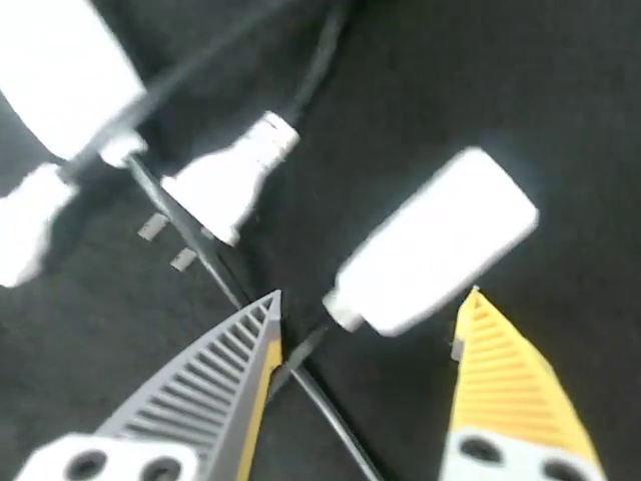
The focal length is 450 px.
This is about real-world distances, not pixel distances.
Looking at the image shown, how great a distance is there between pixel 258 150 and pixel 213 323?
5.6cm

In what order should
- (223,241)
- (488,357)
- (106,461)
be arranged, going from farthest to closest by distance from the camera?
(223,241) > (488,357) > (106,461)

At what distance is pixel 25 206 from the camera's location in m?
0.129

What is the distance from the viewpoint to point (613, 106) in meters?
0.136

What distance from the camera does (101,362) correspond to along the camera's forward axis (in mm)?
149

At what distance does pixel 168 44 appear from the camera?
14.2cm

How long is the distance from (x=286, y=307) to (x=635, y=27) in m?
0.134

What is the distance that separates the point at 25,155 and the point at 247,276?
8.1 cm

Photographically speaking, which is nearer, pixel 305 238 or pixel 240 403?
pixel 240 403

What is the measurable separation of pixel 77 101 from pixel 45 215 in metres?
0.034

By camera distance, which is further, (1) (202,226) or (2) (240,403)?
(1) (202,226)

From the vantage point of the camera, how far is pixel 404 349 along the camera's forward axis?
14.3cm

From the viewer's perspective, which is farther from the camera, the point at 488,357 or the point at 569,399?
the point at 569,399

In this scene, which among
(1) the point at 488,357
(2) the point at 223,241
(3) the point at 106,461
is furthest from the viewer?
(2) the point at 223,241

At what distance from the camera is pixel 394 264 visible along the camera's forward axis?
120 mm

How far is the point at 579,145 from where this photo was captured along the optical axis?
5.39 inches

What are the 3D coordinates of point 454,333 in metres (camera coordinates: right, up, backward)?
(0.045, -0.031, -0.142)

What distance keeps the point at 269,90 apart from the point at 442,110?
0.173 ft

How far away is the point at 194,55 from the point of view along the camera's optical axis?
14.0 cm

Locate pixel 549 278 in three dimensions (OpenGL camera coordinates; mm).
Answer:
(73, -13, -140)

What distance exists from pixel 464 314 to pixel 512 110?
0.209ft

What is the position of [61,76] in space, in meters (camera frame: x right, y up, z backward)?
(-0.070, 0.044, -0.129)

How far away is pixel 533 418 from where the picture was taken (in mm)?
82
